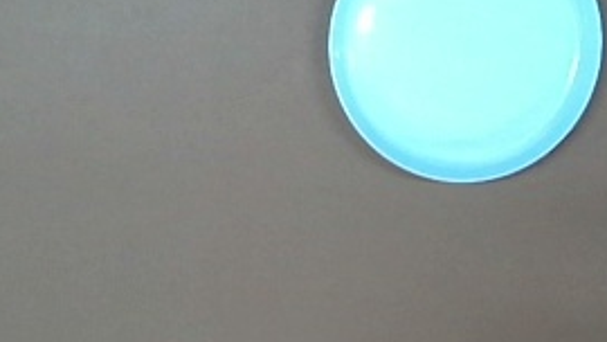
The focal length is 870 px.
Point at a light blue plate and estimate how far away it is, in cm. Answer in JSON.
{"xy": [468, 14], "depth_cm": 60.1}
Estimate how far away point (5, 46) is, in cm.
62.9
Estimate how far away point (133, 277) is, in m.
0.658
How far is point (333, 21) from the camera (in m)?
0.597
